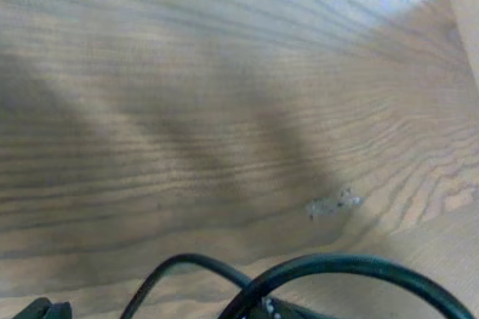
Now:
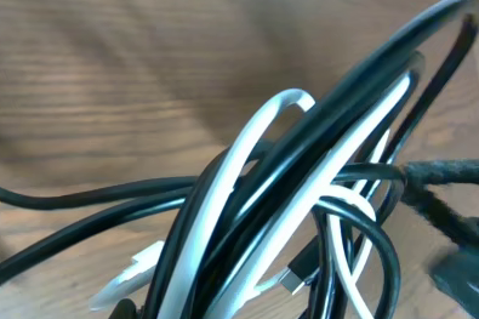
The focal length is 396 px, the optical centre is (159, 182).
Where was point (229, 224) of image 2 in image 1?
moved
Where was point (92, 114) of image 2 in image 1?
[20, 198]
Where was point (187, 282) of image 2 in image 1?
moved
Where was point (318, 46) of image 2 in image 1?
[316, 103]
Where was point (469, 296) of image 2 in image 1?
moved
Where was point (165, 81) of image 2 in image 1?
[125, 151]
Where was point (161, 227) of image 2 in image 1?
out of view
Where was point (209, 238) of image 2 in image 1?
moved
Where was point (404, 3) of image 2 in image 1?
[406, 55]
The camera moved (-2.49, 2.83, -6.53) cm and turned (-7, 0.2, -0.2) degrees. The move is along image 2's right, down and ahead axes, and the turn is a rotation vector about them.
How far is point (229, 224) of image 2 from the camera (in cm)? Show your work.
In image 1: it moved, so can't triangulate
Depth by eye ≈ 7.6 cm
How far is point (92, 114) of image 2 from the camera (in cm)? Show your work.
In image 1: (20, 198)
Lens distortion: small
Without the rotation = (20, 198) rotated by (7, -0.2, 0.2) degrees = (18, 149)
Shift in x = 18 − 92 = -74 px
Pixels from centre = 18 − 159 = -141 px
Depth = (focal length × move right − pixels from centre × move ahead) / shift = (396 × (-2.49) − (-141) × (-6.53)) / (-74) = (-986.04 − 920.73) / (-74) = -1906.77 / (-74) = 25.8 cm
